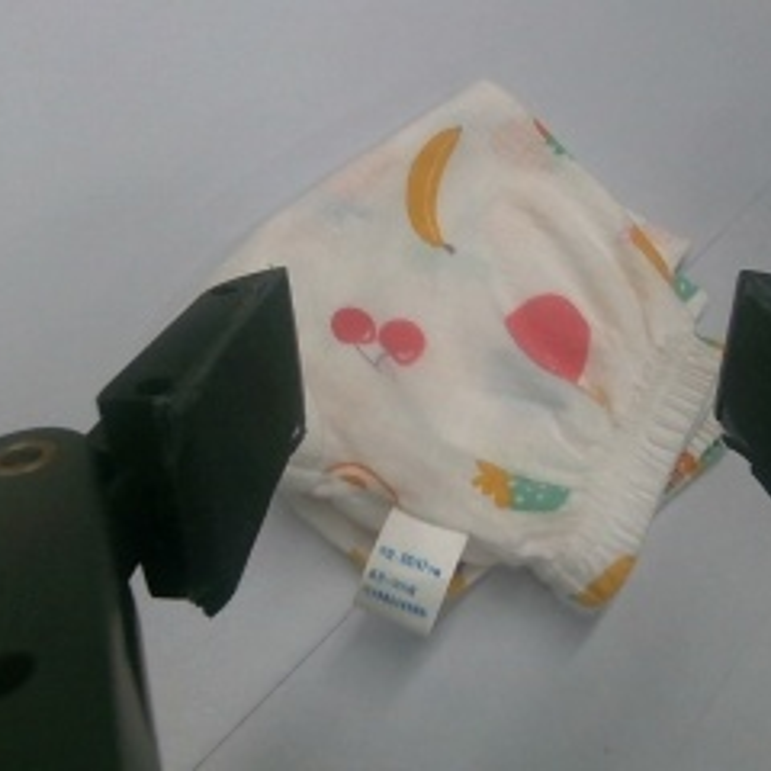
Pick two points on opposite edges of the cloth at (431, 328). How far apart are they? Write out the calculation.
Actual span ≈ 14.1 cm
Endpoints: (288, 209), (654, 512)
Span in pixels = √((654 − 288)² + (512 − 209)²) = 475 px
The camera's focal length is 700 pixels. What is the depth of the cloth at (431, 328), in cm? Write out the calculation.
Distance from the camera = focal length × actual span ÷ span in pixels = 700 × 14.1 ÷ 475 = 20.8 cm
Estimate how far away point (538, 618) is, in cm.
19.8
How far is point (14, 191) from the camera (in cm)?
22.1
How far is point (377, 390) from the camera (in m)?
0.196
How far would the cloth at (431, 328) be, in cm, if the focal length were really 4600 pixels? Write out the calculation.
Distance from the camera = focal length × actual span ÷ span in pixels = 4600 × 14.1 ÷ 475 = 136.5 cm
